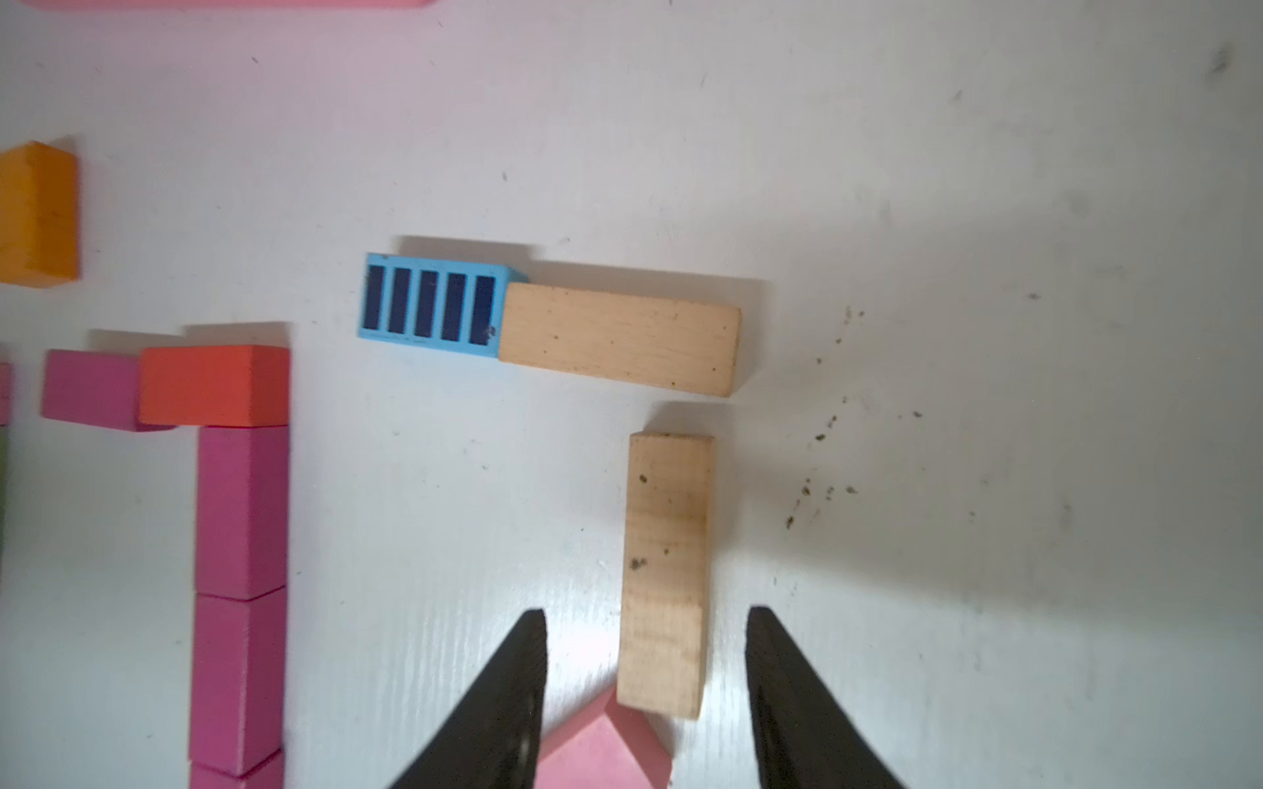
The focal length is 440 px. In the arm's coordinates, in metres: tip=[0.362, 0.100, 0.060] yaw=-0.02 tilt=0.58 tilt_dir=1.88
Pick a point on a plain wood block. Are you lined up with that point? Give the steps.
Plain wood block: pixel (667, 548)
Going straight down, the gripper lands at: (665, 584)
Error right in the image ~ 0.001 m
Error up in the image ~ 0.010 m
Image right, in the arm's axes = (cos(yaw), sin(yaw)) = (cos(-0.02), sin(-0.02)) = (1.000, -0.020)
Image up, in the arm's axes = (-sin(yaw), cos(yaw)) = (0.020, 1.000)
Move = error right * image right + error up * image up = 0.001 * (1.000, -0.020) + 0.010 * (0.020, 1.000) = (0.001, 0.010) m
Goal = tip + move = (0.362, 0.100) + (0.001, 0.010) = (0.363, 0.110) m
Distance to move = sqrt(0.001**2 + 0.010**2) = 0.010 m
Lined up (within 0.02 m)? 0.010 < 0.02, so yes
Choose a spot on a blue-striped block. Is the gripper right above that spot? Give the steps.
Blue-striped block: pixel (431, 303)
Going straight down, the gripper lands at: (665, 584)
Error right in the image ~ -0.079 m
Error up in the image ~ 0.080 m
Image right, in the arm's axes = (cos(yaw), sin(yaw)) = (cos(-0.02), sin(-0.02)) = (1.000, -0.020)
Image up, in the arm's axes = (-sin(yaw), cos(yaw)) = (0.020, 1.000)
Move = error right * image right + error up * image up = -0.079 * (1.000, -0.020) + 0.080 * (0.020, 1.000) = (-0.077, 0.082) m
Goal = tip + move = (0.362, 0.100) + (-0.077, 0.082) = (0.285, 0.182) m
Distance to move = sqrt((-0.077)**2 + 0.082**2) = 0.112 m
Lined up (within 0.02 m)? 0.112 >= 0.02, so no
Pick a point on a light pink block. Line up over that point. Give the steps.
Light pink block: pixel (605, 747)
Going straight down, the gripper lands at: (665, 584)
Error right in the image ~ -0.020 m
Error up in the image ~ -0.050 m
Image right, in the arm's axes = (cos(yaw), sin(yaw)) = (cos(-0.02), sin(-0.02)) = (1.000, -0.020)
Image up, in the arm's axes = (-sin(yaw), cos(yaw)) = (0.020, 1.000)
Move = error right * image right + error up * image up = -0.020 * (1.000, -0.020) + (-0.050) * (0.020, 1.000) = (-0.021, -0.050) m
Goal = tip + move = (0.362, 0.100) + (-0.021, -0.050) = (0.341, 0.050) m
Distance to move = sqrt((-0.021)**2 + (-0.050)**2) = 0.054 m
Already lined up (within 0.02 m)? 0.054 >= 0.02, so no
